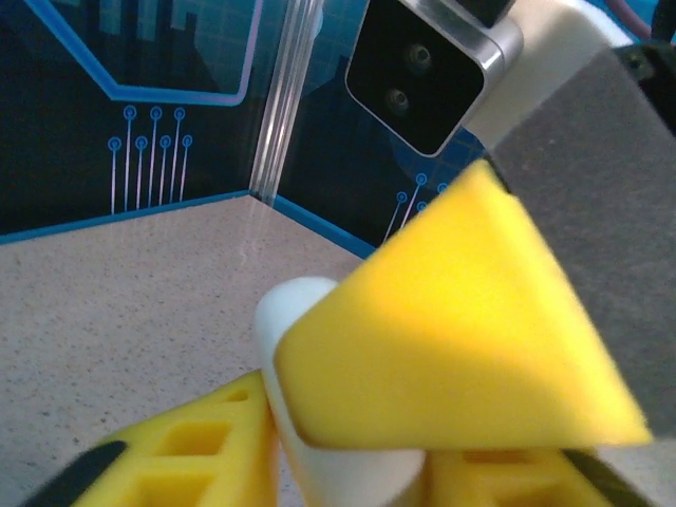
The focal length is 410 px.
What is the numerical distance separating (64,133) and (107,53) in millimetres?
100

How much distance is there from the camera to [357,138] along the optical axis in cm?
65.9

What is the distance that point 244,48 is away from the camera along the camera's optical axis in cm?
59.9

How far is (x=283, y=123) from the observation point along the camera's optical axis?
0.703 meters

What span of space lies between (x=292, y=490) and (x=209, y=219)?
40.6 cm

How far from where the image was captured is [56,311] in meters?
0.358

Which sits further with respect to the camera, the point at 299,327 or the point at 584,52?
the point at 584,52

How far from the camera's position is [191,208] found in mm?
605

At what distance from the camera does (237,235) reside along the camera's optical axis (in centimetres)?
57.4

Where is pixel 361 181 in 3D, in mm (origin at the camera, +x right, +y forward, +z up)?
(39, 675, 117)

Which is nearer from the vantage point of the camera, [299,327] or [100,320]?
[299,327]

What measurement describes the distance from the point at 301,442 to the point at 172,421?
2.5cm

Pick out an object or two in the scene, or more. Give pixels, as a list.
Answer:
- white charging case (282, 308)

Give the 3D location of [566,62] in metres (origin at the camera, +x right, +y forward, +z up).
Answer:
(0.059, 0.104, 0.049)

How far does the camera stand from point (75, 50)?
16.65 inches

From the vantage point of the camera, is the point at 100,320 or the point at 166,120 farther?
the point at 166,120

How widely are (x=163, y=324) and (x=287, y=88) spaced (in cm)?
45.7

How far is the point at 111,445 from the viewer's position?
0.200 feet
